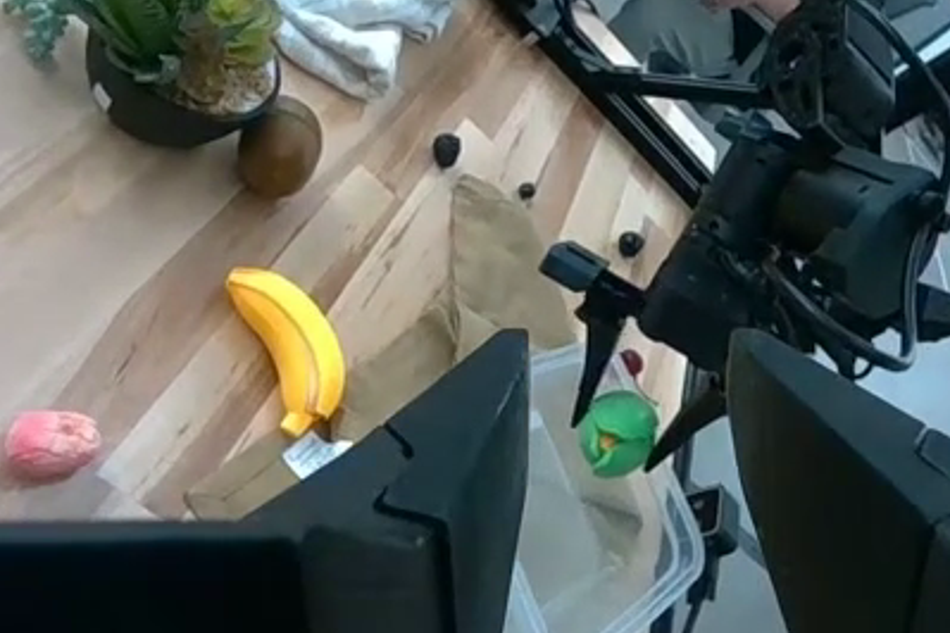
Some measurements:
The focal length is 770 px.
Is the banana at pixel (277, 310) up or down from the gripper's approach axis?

down

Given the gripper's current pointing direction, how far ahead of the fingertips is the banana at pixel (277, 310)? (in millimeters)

289 mm

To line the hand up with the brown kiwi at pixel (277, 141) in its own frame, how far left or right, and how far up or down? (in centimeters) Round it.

left 19 cm, then down 5 cm

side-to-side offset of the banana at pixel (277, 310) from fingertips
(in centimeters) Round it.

left 17 cm

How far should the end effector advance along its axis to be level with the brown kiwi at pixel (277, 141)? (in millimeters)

357 mm

